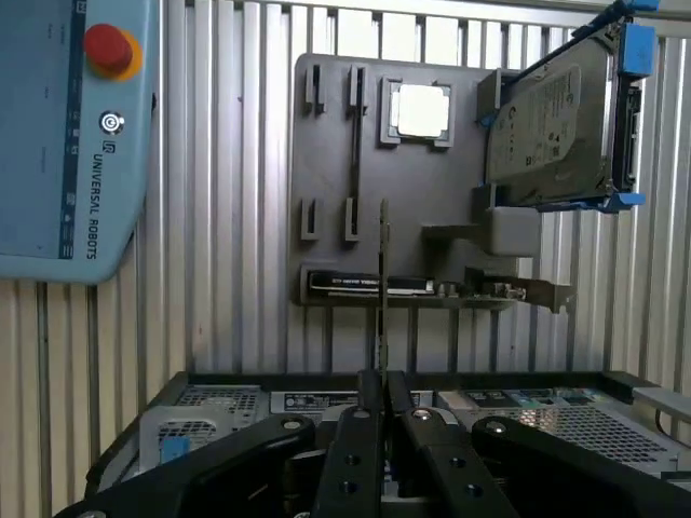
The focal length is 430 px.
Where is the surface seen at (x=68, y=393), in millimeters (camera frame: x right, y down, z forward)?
(-234, 110, 356)

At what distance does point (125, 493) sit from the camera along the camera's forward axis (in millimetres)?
75

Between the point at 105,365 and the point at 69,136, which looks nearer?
the point at 69,136

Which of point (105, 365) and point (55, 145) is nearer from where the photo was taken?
point (55, 145)

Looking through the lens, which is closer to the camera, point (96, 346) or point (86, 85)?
point (86, 85)

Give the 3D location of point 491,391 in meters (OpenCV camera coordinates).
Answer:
(0.133, 0.115, 0.381)

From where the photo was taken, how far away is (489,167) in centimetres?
36.8

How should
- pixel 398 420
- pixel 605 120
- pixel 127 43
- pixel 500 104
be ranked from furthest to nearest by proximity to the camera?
pixel 500 104
pixel 127 43
pixel 605 120
pixel 398 420

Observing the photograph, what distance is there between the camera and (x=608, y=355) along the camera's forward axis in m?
0.42

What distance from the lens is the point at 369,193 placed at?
0.37 meters

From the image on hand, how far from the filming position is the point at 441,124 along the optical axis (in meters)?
0.36

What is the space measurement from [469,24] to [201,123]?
0.842ft

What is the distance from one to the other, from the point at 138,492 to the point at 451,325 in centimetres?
35.1

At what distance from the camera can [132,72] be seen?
12.31 inches

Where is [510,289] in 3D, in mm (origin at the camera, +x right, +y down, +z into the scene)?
(123, 19, 315)

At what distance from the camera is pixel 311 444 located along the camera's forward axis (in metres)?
0.10

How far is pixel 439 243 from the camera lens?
0.38m

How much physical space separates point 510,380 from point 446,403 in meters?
0.07

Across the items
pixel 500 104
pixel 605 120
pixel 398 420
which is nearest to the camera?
pixel 398 420

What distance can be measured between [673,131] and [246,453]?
50.6cm

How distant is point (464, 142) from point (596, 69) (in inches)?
5.52

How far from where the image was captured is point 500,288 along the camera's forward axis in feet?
1.04

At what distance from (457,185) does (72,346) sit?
36.0cm
